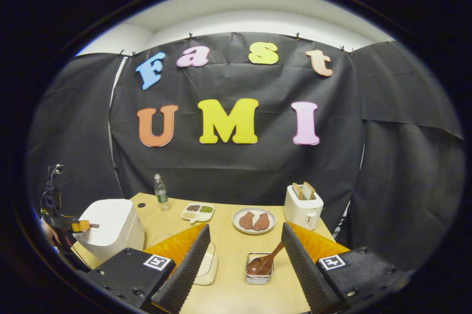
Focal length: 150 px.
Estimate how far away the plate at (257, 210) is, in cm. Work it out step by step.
Physical size ≈ 19.5 cm
Edges: (232, 220), (275, 220)
Apparent size = 275 − 232 = 43 px
Distance from the camera = focal length × physical size / apparent size = 150 × 19.5 / 43 = 68.0 cm
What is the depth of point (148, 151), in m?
0.823
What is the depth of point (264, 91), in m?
0.776
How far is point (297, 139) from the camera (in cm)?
83.4
